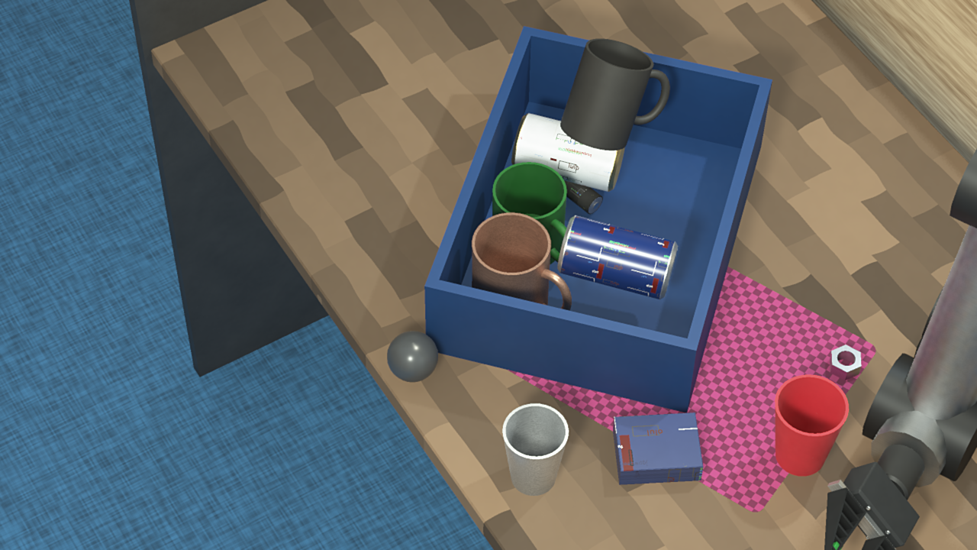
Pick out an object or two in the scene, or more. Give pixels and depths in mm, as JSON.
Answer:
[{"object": "battery", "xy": [584, 197], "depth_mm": 2537}]

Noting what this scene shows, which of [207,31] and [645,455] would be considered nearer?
[645,455]

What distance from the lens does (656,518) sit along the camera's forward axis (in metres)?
2.309

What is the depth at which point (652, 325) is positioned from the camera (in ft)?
8.058

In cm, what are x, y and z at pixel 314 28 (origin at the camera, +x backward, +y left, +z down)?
(-273.2, 21.8, -30.9)

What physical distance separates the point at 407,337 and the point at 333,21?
53.9 centimetres

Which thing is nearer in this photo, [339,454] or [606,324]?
[606,324]

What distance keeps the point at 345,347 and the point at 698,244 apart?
3.027ft

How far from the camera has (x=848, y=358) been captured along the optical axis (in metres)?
2.431

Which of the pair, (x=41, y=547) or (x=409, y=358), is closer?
(x=409, y=358)

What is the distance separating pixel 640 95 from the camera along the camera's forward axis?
2.452 meters

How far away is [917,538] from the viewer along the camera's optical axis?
229.7 cm

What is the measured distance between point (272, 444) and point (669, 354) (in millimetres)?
1043

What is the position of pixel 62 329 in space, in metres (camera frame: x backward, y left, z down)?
(-3.328, 0.653, 0.084)

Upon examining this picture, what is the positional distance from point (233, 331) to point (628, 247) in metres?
1.029

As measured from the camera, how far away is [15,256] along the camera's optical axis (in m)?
3.412

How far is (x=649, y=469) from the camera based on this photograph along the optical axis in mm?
2311

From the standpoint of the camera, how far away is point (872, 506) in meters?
2.207
